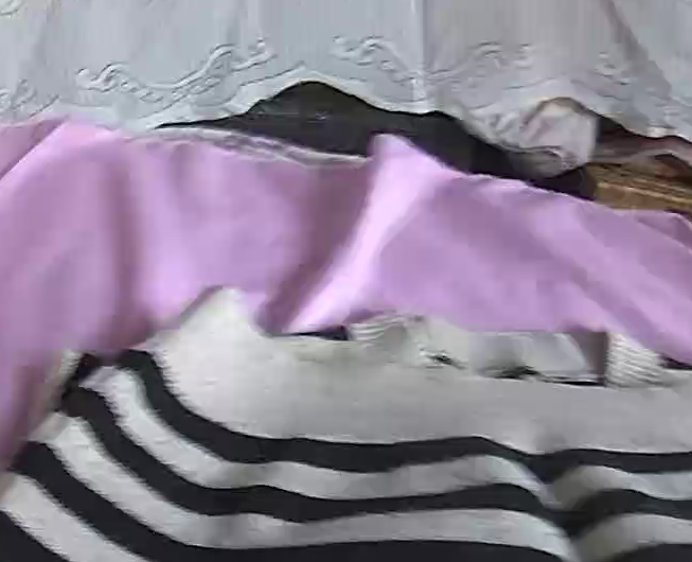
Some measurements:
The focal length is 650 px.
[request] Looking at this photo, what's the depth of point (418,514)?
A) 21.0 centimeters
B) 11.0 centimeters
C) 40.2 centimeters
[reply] A
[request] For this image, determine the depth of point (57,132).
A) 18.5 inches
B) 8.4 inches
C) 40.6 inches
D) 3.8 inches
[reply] A
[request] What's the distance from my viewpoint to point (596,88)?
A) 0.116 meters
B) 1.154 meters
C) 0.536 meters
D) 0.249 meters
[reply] C
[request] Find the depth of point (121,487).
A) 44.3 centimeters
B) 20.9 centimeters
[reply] B
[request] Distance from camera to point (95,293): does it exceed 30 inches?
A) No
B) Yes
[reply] A
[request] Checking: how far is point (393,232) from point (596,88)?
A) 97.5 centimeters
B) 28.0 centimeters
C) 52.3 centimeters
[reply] B
